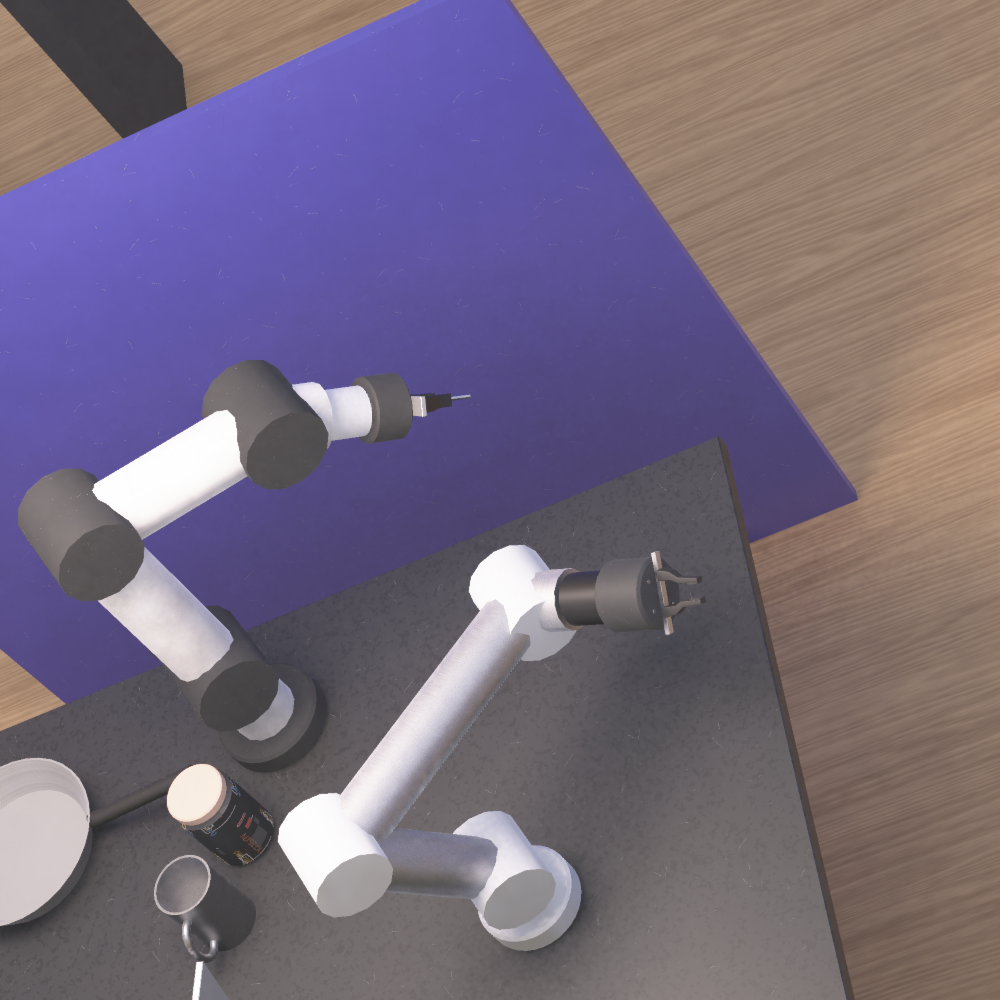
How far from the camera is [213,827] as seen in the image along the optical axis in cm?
385.9

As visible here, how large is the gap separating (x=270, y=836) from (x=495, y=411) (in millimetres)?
730

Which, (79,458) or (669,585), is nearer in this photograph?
(669,585)

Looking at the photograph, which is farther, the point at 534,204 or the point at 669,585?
the point at 534,204

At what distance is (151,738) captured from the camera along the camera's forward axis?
4119mm

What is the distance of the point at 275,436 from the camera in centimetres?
367.8

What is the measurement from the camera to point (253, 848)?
3.92 m

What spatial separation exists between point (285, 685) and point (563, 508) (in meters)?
0.42

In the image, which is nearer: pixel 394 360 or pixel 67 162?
pixel 394 360

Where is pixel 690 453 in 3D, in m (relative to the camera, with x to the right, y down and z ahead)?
(0.239, -0.058, 3.959)

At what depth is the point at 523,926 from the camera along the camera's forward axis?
3.67 meters

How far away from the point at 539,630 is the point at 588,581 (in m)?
0.09

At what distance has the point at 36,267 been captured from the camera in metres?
3.99

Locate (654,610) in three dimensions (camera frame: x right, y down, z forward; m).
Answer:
(0.173, 0.124, 3.531)

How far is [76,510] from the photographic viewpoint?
142.84 inches

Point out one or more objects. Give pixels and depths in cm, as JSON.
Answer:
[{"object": "mug", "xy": [204, 906], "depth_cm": 380.8}]

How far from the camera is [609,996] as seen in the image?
3.61 meters

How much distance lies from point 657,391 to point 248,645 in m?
0.78
